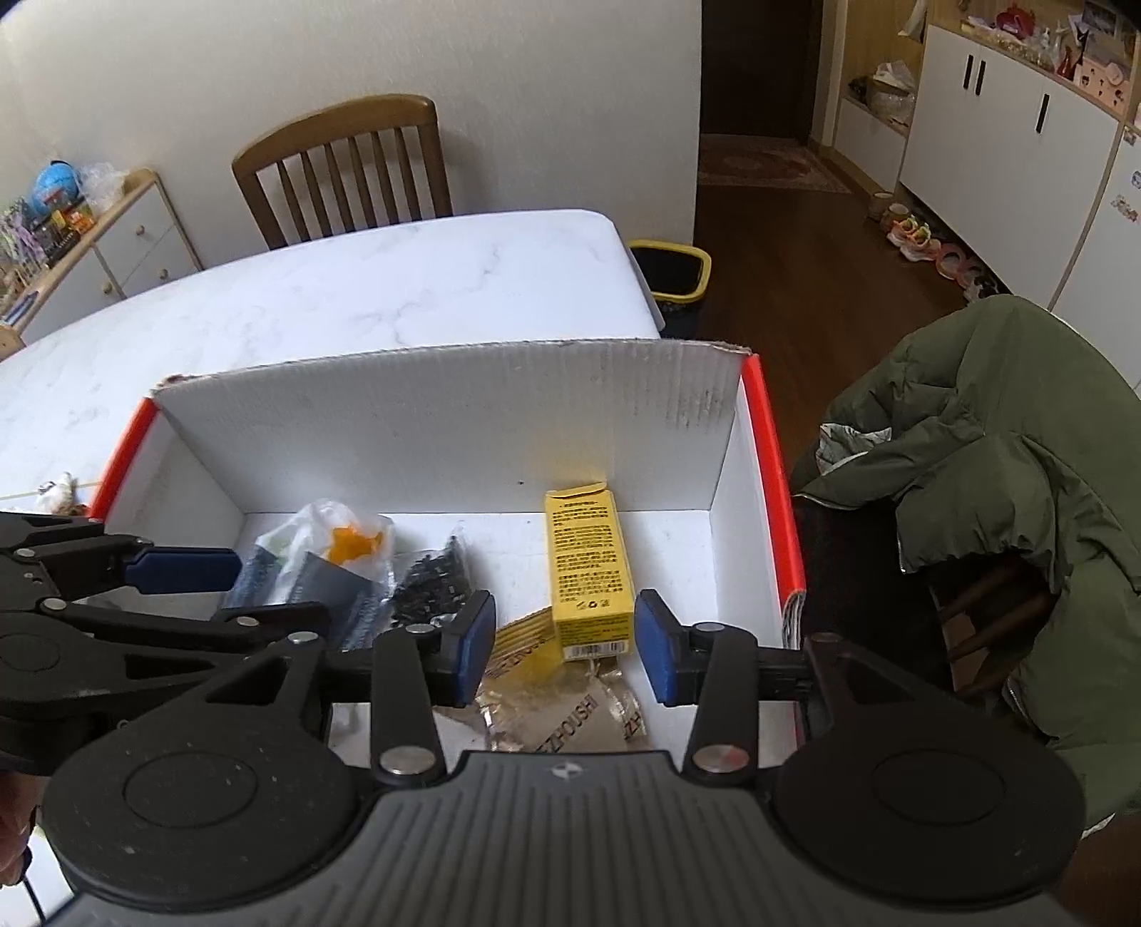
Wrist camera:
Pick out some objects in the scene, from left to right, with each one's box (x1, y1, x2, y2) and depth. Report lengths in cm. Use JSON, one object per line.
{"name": "white cardboard box", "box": [92, 340, 804, 646], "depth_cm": 23.1}
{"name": "clear plastic bag", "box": [223, 500, 394, 649], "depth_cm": 22.4}
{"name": "wooden chair", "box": [232, 94, 452, 249], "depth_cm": 81.4}
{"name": "brown plastic snack package", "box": [476, 608, 650, 753], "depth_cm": 18.6}
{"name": "yellow box", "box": [545, 483, 634, 660], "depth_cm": 19.9}
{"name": "black yellow trash can", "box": [628, 240, 712, 339], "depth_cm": 120.5}
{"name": "doormat", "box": [698, 134, 850, 193], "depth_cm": 215.6}
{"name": "white cabinet", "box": [834, 98, 905, 192], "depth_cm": 183.7}
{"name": "shoe", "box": [887, 216, 920, 247], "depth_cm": 164.8}
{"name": "shoe", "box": [901, 225, 942, 262], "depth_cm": 159.6}
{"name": "shoe", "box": [936, 243, 966, 280], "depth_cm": 156.9}
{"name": "shoe", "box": [954, 257, 986, 290], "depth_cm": 148.8}
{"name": "shoe", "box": [965, 274, 999, 303], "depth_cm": 141.8}

